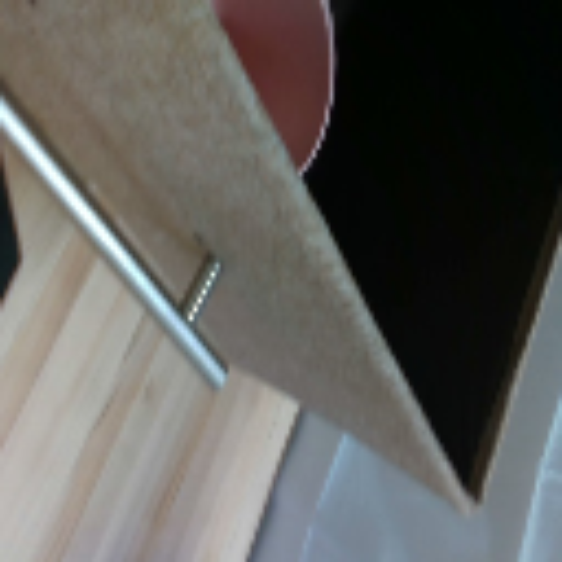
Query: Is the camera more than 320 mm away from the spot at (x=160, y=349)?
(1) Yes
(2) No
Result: (1)
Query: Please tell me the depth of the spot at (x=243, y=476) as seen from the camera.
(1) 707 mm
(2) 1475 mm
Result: (1)
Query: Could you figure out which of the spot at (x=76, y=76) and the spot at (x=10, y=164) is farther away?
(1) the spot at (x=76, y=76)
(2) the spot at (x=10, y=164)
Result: (2)
